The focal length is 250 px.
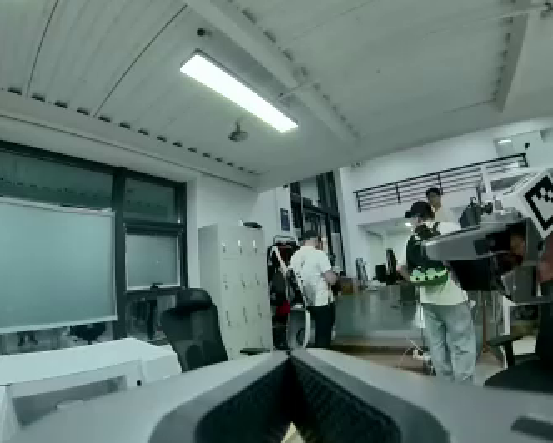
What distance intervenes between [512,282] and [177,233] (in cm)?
363.7

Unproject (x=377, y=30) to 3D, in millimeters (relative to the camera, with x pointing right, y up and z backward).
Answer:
(776, 1524, -1625)

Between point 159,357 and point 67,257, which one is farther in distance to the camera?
point 67,257

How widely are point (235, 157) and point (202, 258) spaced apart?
157.6 cm

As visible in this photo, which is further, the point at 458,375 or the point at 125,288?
the point at 125,288

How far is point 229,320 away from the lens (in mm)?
2987

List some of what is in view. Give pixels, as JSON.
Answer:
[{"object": "microwave", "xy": [65, 377]}]

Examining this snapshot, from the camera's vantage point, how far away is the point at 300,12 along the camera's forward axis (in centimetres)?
147.4

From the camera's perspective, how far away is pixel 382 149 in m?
3.224

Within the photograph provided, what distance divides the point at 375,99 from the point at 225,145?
1989mm

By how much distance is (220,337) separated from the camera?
1880 millimetres

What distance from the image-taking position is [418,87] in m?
2.305

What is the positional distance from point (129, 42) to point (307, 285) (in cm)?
273.9

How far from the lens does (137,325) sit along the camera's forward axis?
2.729 metres

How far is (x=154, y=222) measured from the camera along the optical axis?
3187mm

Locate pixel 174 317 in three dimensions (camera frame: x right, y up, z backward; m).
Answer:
(-0.722, -0.667, -1.637)

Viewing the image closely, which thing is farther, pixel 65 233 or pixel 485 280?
pixel 65 233

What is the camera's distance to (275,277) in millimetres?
4156
